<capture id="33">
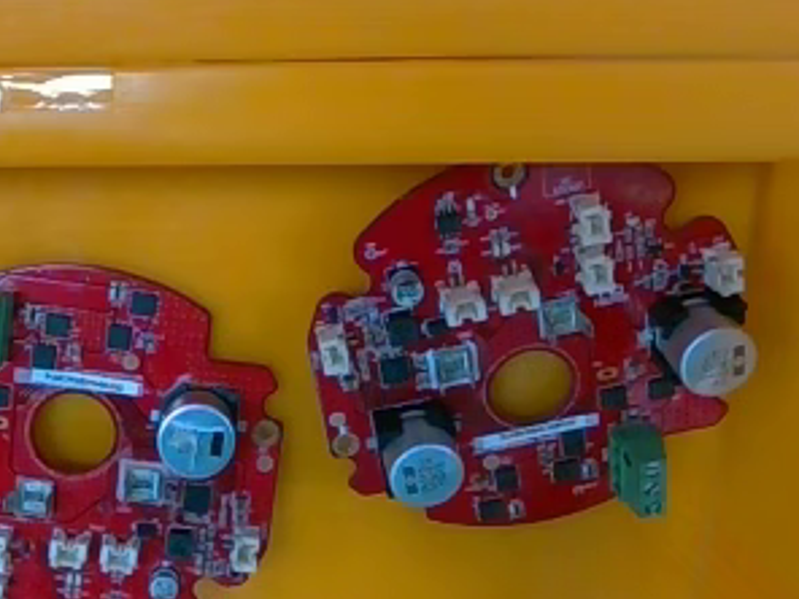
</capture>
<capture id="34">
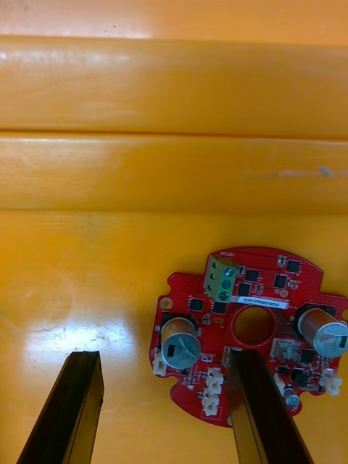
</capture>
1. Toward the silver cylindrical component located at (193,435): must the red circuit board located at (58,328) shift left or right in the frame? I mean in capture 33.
right
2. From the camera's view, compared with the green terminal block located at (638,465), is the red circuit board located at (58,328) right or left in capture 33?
left
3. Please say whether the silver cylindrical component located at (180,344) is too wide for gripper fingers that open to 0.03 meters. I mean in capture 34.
No
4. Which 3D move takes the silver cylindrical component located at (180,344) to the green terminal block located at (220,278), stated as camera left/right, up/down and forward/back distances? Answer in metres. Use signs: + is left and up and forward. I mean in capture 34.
(-0.02, 0.03, 0.00)
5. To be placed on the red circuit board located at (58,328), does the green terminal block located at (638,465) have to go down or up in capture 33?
up
